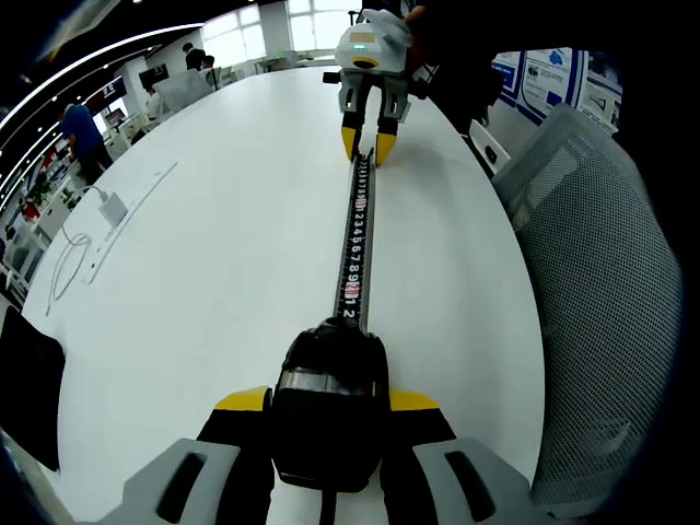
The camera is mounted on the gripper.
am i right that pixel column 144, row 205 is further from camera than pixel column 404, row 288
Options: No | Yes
Yes
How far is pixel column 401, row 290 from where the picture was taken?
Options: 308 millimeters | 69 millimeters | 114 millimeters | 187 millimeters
187 millimeters
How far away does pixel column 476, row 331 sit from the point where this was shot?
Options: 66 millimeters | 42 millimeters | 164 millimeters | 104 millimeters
164 millimeters
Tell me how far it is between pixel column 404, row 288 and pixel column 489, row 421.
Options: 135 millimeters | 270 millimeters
135 millimeters
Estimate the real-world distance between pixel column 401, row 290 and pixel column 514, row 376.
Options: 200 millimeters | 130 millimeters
130 millimeters
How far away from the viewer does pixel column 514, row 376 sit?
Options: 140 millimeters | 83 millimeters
140 millimeters
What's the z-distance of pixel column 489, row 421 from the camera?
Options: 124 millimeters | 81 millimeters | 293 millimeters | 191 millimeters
124 millimeters
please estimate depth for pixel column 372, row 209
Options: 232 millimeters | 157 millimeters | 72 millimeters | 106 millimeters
232 millimeters
